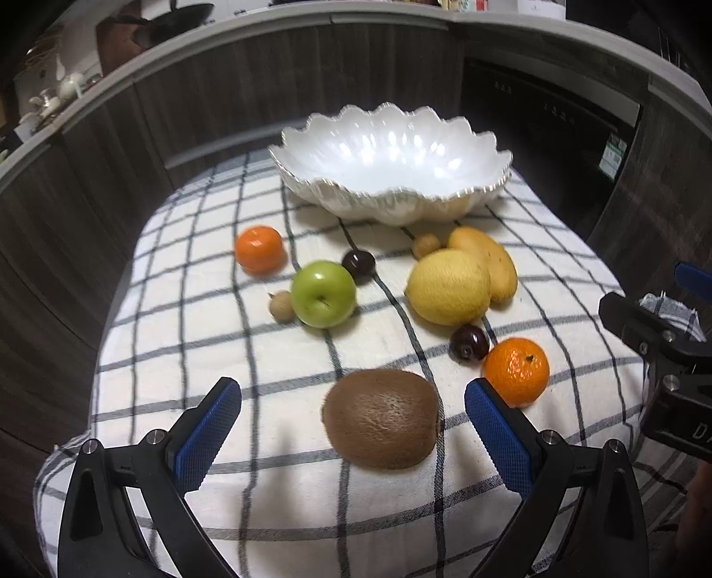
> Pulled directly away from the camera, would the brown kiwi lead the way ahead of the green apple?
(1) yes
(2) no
(2)
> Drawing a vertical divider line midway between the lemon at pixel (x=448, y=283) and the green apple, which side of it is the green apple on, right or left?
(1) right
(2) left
(2)
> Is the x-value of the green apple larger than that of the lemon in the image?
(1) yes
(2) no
(2)
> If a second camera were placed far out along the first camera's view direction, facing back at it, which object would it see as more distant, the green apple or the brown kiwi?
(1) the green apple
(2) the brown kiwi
(2)
